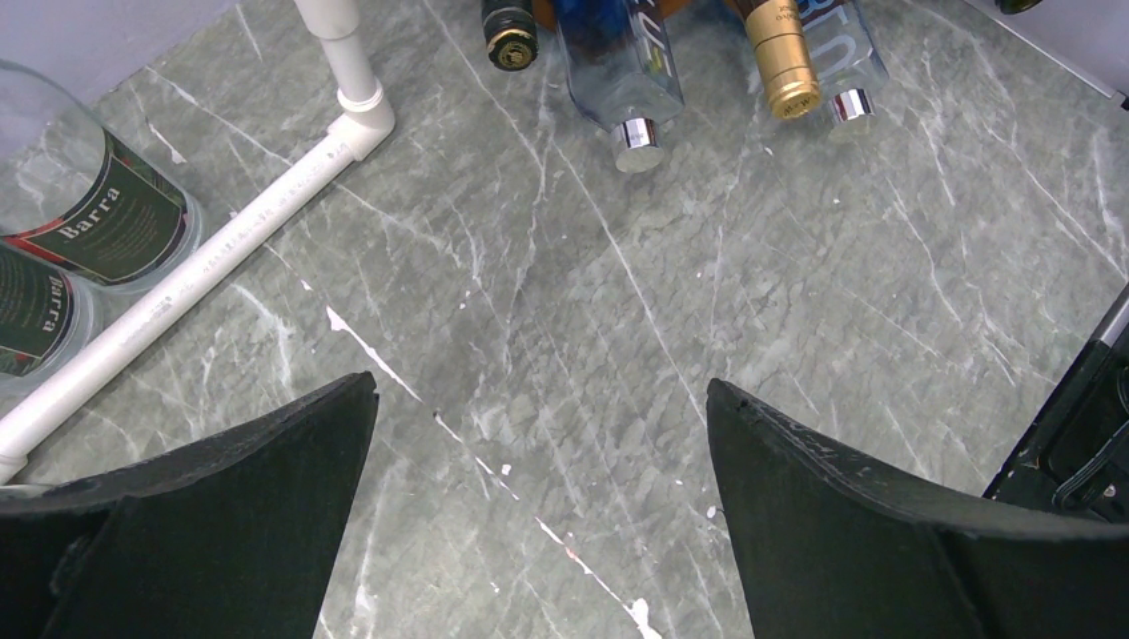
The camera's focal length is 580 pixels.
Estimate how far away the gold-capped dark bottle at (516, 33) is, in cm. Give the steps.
Real span ≈ 2.7 cm
Edge pixels: (485, 37), (536, 32)
Span in pixels = √((536 − 485)² + (37 − 32)²) = 51 px
Depth = focal length × real span / span in pixels = 580 × 2.7 / 51 = 30.7 cm
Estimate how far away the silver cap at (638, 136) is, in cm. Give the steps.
Real span ≈ 3.4 cm
Edge pixels: (638, 118), (640, 170)
Span in pixels = √((640 − 638)² + (170 − 118)²) = 52 px
Depth = focal length × real span / span in pixels = 580 × 3.4 / 52 = 37.9 cm
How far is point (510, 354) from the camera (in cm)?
41.7
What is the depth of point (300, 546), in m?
0.108
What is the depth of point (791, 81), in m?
0.319
